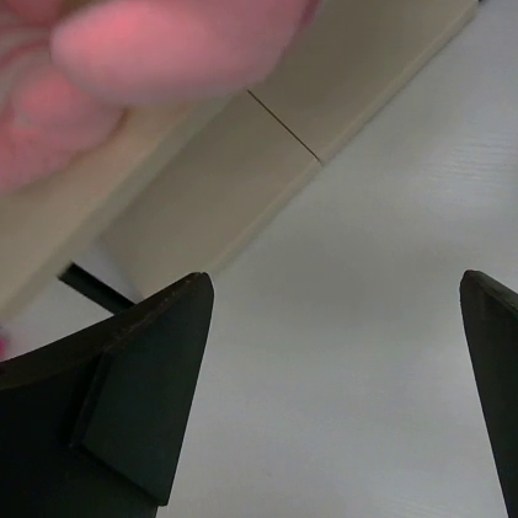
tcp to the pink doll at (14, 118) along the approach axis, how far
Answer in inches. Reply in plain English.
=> Along where the gripper points, the separation between its tips and the pink doll at (14, 118) is 4.5 in.
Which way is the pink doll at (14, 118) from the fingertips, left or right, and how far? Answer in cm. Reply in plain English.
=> The TCP must translate sideways to align with the pink doll at (14, 118), by 16.4 cm to the left.
